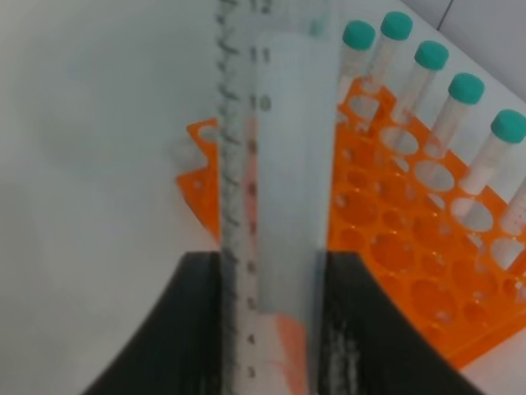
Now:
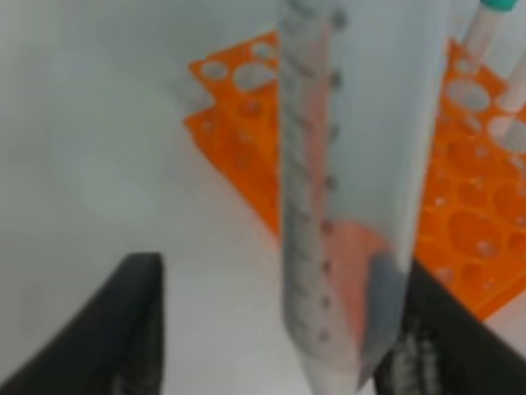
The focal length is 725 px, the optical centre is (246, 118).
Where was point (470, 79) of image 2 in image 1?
[437, 162]
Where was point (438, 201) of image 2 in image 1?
[402, 269]
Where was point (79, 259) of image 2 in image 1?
[73, 299]
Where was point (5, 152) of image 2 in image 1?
[11, 195]
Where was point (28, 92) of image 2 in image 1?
[35, 142]
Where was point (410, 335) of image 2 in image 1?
on the gripper
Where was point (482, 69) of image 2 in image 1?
[448, 154]
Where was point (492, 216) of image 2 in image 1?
[450, 287]
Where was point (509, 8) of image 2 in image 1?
[474, 102]
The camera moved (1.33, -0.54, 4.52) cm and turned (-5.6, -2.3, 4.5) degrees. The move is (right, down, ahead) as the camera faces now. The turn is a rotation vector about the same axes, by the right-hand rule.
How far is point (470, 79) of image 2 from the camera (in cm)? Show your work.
In image 1: (437, 162)
Lens distortion: small
Corrected for the turn = (437, 162) rotated by (5.6, 2.3, -4.5) degrees = (469, 75)
Shift in y = 75 - 79 = -4 px, too small to triangulate
Depth ~ 46.1 cm
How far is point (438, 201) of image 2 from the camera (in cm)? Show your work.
In image 1: (402, 269)
Lens distortion: small
Corrected for the turn = (402, 269) rotated by (5.6, 2.3, -4.5) degrees = (439, 184)
Shift in y = 184 - 201 = -17 px
Pixels from centre = 184 - 118 = 66 px
Depth = (focal length * move down - pixels from centre * move ahead) / shift = (725 * (-0.54) - 66 * 4.52) / (-17) = (-391.5 - 298.32) / (-17) = -689.82 / (-17) = 40.6 cm
